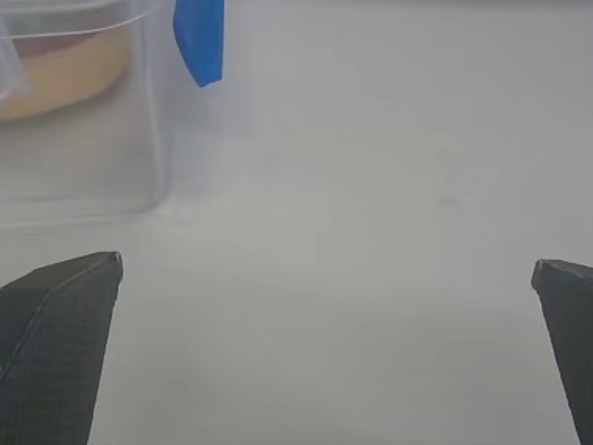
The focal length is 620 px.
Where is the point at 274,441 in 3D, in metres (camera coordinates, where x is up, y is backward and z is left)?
(-0.043, -0.120, 0.004)

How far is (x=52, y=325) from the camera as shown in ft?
0.237

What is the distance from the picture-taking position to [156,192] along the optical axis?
182 millimetres

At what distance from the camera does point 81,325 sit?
0.271ft

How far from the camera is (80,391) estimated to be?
0.081 m

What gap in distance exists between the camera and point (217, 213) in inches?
6.87

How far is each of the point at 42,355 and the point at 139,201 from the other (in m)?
0.114

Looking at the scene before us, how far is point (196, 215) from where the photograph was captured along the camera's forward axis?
17.4cm

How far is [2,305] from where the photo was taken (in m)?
0.071

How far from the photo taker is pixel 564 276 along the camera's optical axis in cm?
9.2

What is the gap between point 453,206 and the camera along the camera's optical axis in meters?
0.172

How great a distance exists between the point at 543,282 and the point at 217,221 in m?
0.097

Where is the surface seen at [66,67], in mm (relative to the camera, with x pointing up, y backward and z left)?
(48, -188, 71)

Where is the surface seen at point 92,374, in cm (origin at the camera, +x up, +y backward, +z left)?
(-2.2, -8.7, 2.9)
